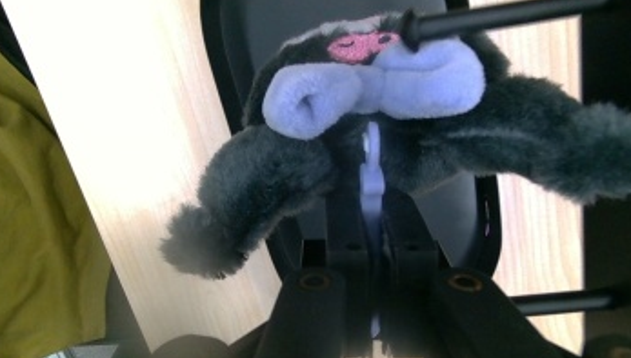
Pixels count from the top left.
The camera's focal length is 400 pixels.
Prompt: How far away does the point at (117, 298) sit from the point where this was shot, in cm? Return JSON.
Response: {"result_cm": 39.7}

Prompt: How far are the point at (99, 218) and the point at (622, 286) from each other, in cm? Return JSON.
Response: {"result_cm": 33.1}

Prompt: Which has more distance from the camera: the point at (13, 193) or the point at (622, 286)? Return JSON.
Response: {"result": "point at (13, 193)"}

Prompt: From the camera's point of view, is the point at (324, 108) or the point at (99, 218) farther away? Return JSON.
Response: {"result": "point at (99, 218)"}

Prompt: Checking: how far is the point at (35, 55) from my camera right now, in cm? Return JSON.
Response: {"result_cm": 28.5}

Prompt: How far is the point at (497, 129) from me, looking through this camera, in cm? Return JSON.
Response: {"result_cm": 8.3}

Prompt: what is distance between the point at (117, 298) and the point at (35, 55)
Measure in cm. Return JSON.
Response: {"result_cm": 23.6}

